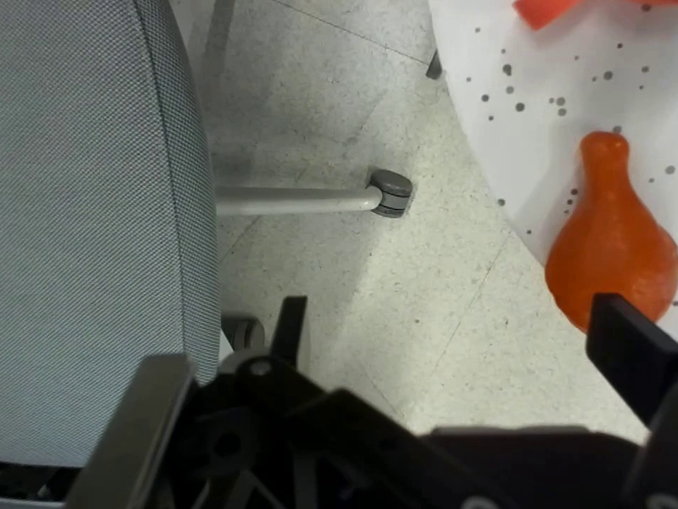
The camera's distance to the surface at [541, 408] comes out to 86.6 centimetres.
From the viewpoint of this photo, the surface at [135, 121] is 33.2 centimetres away.
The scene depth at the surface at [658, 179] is 18.9 centimetres.
